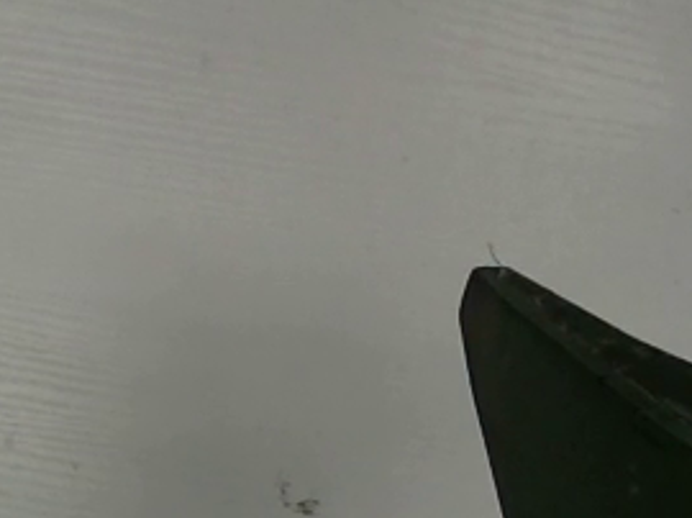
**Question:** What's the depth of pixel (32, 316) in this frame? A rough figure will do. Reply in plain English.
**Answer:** Its depth is about 33 centimetres.

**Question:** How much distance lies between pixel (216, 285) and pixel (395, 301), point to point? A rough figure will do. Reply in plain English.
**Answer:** Somewhere around 6 centimetres.

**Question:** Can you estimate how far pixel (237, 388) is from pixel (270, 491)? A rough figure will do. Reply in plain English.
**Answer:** ~4 centimetres

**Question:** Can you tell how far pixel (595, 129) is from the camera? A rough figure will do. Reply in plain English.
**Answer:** I'd say 36 centimetres.

